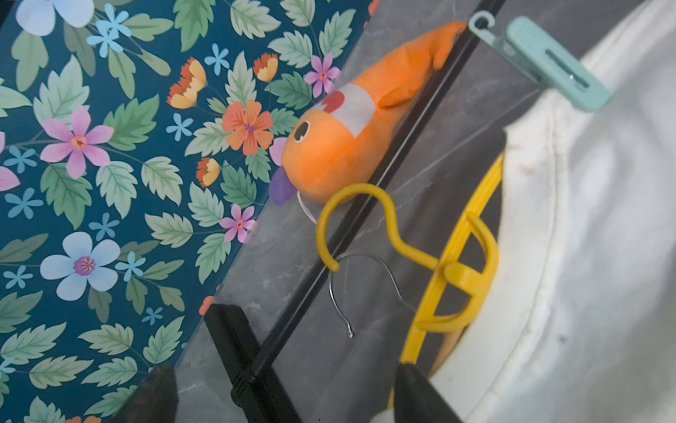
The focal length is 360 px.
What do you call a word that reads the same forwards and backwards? A palindrome
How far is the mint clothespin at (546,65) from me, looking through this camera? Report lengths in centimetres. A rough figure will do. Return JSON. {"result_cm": 18}
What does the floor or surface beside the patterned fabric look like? It is a grey surface with a marble-like look and pale veins.
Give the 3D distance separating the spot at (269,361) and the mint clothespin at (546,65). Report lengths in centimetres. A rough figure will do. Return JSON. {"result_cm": 35}
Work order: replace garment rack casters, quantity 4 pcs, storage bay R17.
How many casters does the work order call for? 4 pcs
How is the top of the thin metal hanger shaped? It curves around into an open hook.
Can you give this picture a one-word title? Laundry
